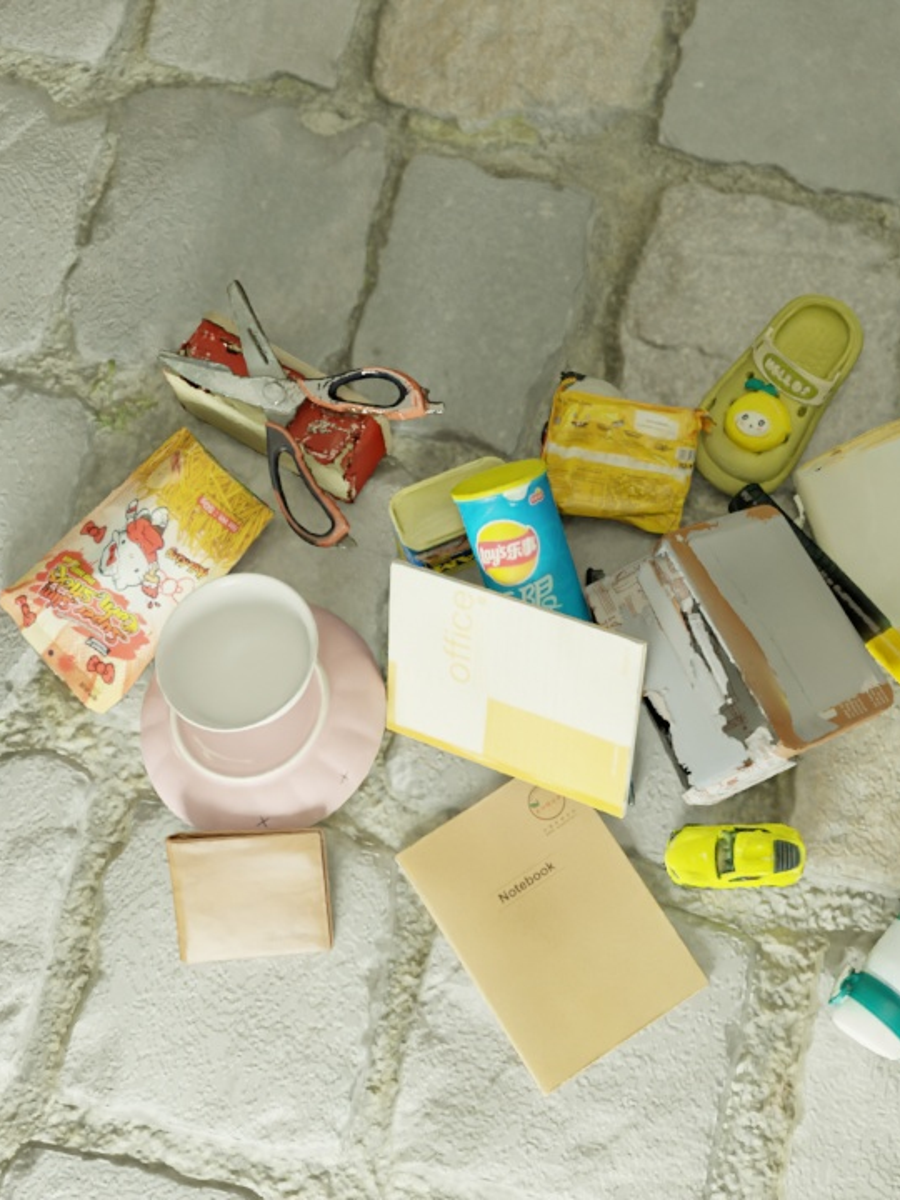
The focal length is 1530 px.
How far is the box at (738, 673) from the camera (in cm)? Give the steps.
Edge pixels: (671, 534), (789, 769)
Actual size ≈ 18.9 cm
Size in pixels = √((789 − 671)² + (769 − 534)²) = 263 px
Depth = focal length × actual size ÷ size in pixels = 1530 × 18.9 ÷ 263 = 110.0 cm
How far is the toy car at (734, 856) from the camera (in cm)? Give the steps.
Edge pixels: (664, 857), (805, 855)
Actual size ≈ 10.5 cm
Size in pixels = √((805 − 664)² + (857 − 855)²) = 141 px
Depth = focal length × actual size ÷ size in pixels = 1530 × 10.5 ÷ 141 = 113.9 cm
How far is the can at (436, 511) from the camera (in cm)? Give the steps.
Edge pixels: (406, 560), (505, 462)
Actual size ≈ 10.7 cm
Size in pixels = √((505 − 406)² + (560 − 462)²) = 139 px
Depth = focal length × actual size ÷ size in pixels = 1530 × 10.7 ÷ 139 = 117.8 cm
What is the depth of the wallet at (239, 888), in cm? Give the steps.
Edge pixels: (172, 897), (331, 897)
Actual size ≈ 11.6 cm
Size in pixels = 331 − 172 = 159 px
Depth = focal length × actual size ÷ size in pixels = 1530 × 11.6 ÷ 159 = 111.6 cm
